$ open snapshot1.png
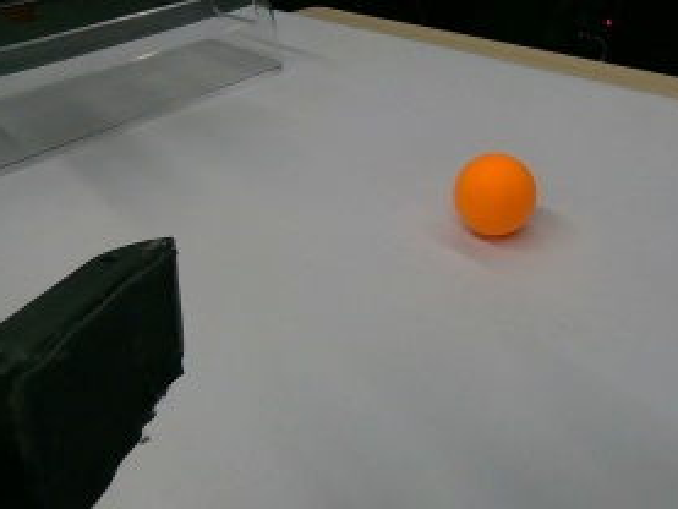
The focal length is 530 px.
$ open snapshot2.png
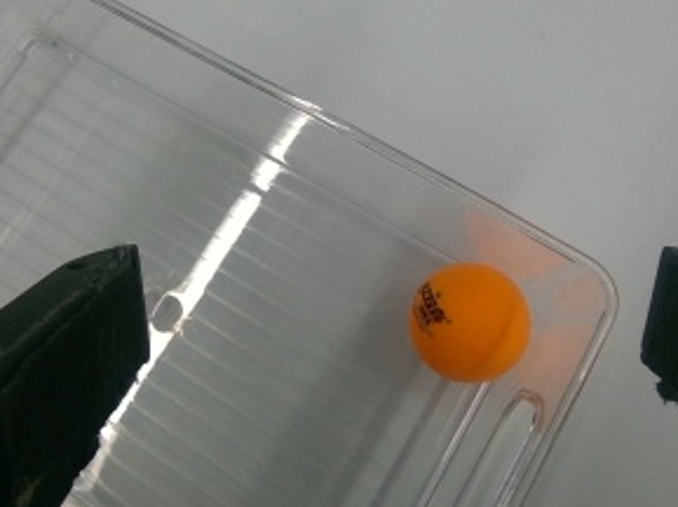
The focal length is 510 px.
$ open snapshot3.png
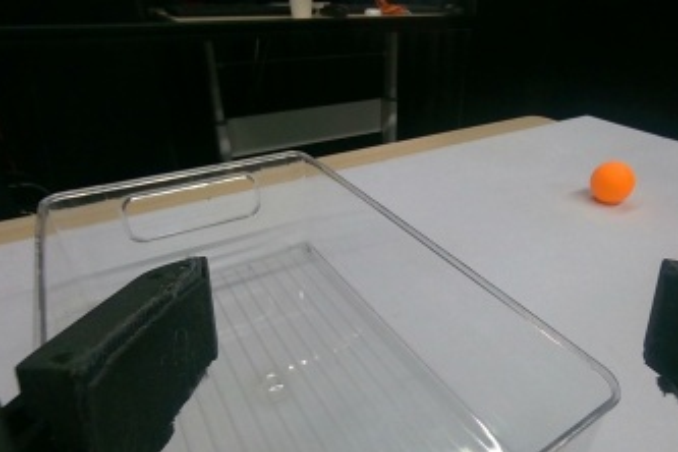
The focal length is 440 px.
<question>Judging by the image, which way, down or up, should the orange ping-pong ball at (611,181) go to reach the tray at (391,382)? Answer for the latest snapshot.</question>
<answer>down</answer>
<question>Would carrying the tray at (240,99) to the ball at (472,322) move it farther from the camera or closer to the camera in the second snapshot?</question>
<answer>closer</answer>
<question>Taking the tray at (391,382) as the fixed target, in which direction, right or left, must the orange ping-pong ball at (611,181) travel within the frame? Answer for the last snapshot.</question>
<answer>left</answer>
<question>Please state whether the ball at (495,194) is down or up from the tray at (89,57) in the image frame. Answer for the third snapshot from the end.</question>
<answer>down</answer>
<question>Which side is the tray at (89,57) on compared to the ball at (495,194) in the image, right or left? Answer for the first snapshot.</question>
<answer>left</answer>
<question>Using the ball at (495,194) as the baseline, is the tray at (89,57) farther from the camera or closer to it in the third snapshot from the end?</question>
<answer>farther</answer>
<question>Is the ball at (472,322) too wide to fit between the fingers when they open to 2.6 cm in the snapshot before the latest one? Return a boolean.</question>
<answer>true</answer>
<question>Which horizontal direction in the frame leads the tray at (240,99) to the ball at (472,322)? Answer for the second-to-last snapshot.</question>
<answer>right</answer>
